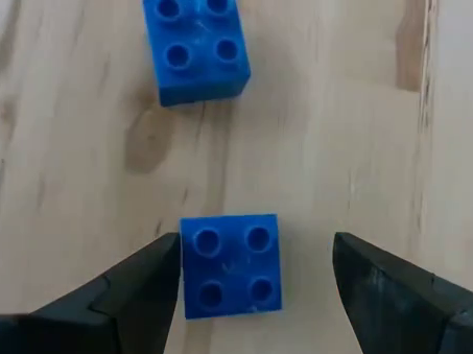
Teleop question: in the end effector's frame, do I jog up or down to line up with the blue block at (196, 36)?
In the end effector's frame, the vertical direction toward the blue block at (196, 36) is up.
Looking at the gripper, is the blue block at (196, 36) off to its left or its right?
Compared with the jaws, the blue block at (196, 36) is off to the left.
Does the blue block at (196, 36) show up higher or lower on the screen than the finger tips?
The blue block at (196, 36) is higher in the picture.
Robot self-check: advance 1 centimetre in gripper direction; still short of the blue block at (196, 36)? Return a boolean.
True
